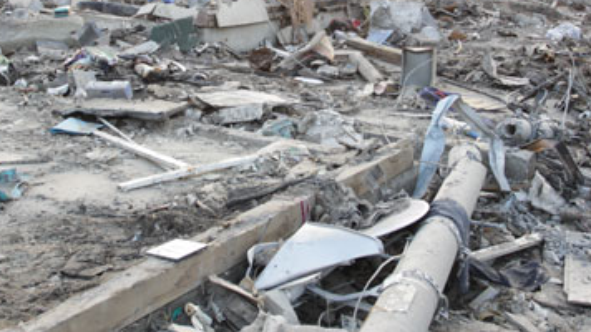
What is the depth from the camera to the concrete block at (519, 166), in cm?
585.9
